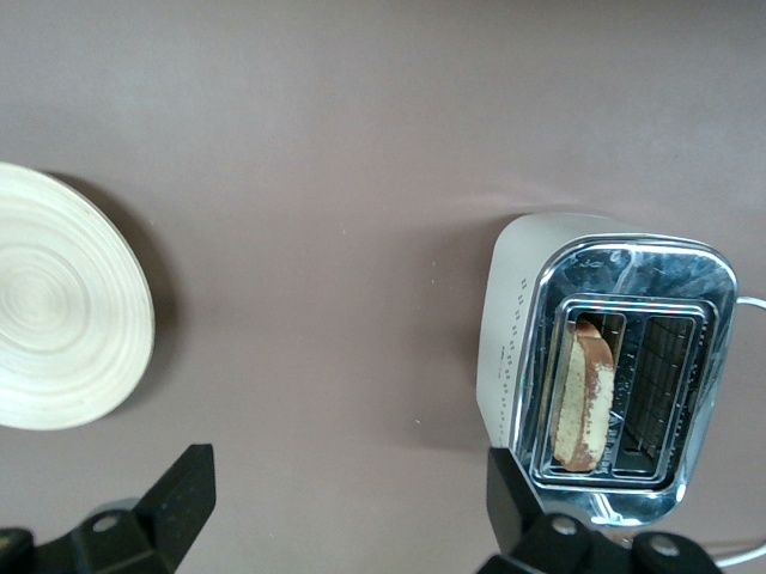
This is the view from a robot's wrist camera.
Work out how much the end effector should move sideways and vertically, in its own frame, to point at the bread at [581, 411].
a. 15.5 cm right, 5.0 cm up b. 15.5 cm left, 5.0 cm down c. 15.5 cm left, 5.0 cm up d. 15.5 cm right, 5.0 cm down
d. 15.5 cm right, 5.0 cm down
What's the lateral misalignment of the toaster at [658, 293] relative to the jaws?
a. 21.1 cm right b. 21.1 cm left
a. 21.1 cm right
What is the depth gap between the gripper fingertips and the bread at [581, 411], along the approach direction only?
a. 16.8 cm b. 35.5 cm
a. 16.8 cm
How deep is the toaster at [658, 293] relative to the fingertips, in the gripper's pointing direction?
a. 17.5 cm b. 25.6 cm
a. 17.5 cm
